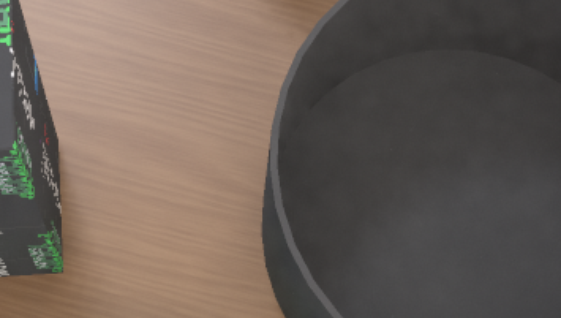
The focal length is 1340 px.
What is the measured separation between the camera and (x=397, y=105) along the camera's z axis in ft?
2.243

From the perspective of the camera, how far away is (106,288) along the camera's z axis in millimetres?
650

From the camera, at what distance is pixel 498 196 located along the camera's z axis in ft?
2.208

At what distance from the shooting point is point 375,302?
653 mm

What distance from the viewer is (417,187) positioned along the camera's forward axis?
67.2 centimetres

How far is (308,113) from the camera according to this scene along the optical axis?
67.9cm

